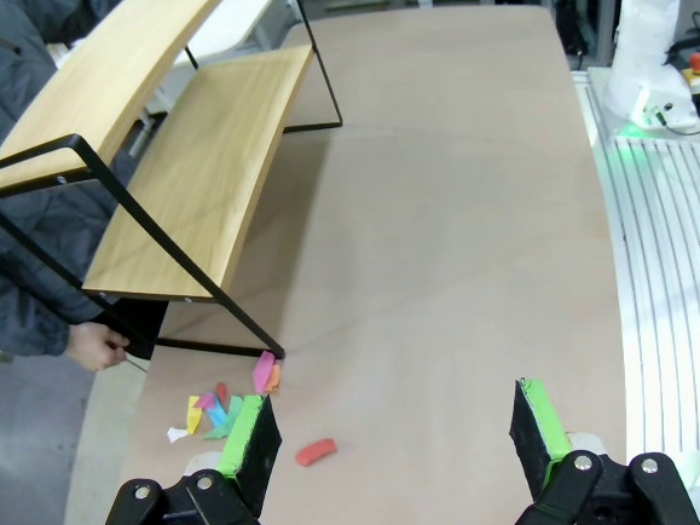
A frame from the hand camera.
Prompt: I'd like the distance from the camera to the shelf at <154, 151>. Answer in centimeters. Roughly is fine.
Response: ~54 cm

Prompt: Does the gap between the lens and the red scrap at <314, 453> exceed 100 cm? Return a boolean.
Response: False

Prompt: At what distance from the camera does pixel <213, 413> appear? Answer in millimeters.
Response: ~497 mm

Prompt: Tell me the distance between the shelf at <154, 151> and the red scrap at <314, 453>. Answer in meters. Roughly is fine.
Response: ~0.43 m

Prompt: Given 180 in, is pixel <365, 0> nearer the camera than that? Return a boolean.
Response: True

